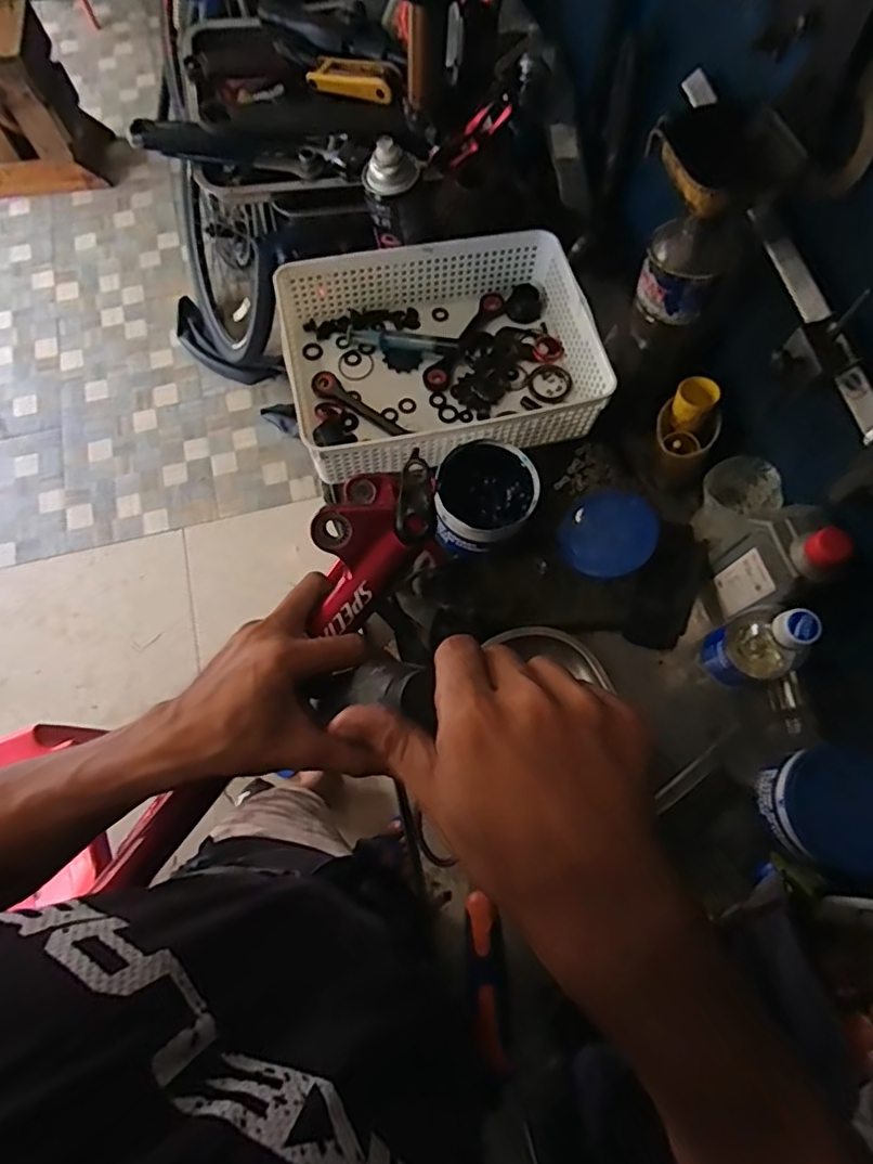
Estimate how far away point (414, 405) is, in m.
0.651
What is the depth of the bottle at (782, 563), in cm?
57.1
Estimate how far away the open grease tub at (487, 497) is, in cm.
63.7
